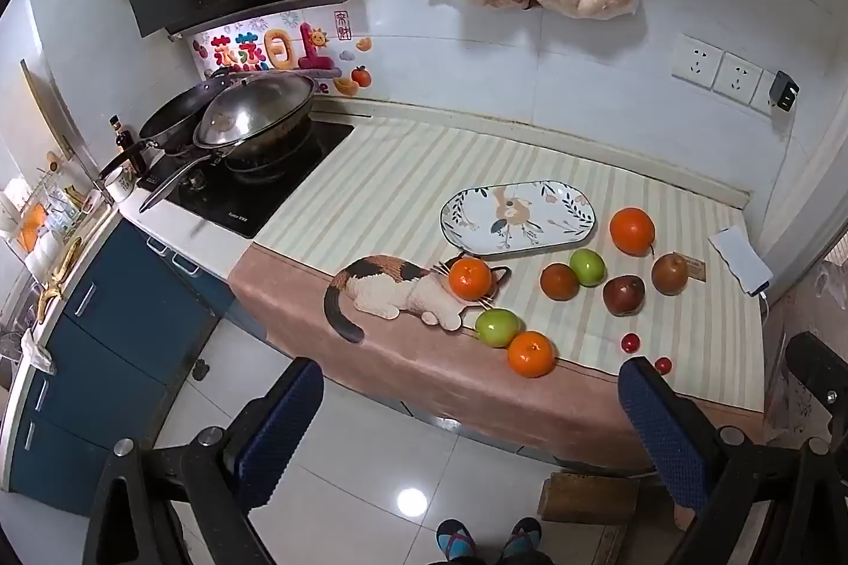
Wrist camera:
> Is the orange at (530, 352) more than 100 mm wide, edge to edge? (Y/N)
N
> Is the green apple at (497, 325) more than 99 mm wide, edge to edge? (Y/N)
N
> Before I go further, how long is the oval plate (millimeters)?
281 mm
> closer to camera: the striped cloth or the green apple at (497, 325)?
the green apple
